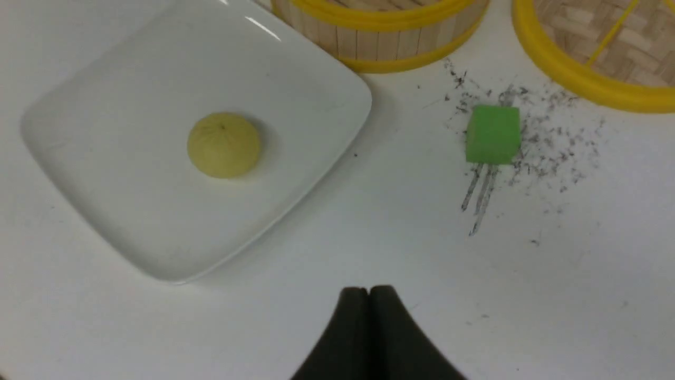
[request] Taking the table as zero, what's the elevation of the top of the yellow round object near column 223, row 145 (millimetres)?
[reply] 44 mm
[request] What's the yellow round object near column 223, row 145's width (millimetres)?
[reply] 55 mm
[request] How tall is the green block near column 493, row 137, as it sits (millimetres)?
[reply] 35 mm
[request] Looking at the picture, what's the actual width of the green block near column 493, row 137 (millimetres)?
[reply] 41 mm
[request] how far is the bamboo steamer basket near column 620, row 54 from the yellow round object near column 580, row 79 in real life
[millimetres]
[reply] 39 mm
